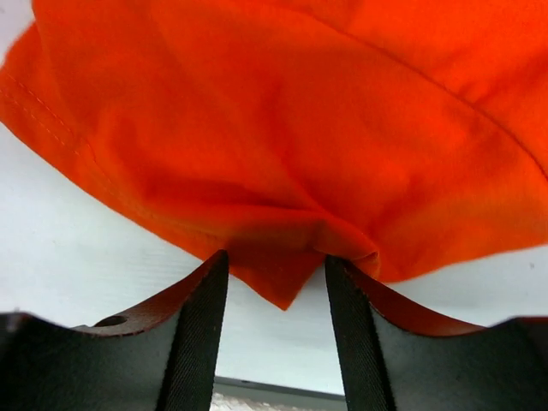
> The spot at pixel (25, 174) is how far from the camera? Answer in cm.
~15.5 centimetres
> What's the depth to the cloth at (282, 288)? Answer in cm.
~15.5 centimetres
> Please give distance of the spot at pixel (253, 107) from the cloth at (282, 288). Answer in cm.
~8.1 centimetres
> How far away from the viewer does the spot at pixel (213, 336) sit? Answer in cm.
~11.5 centimetres
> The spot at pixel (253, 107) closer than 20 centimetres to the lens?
Yes
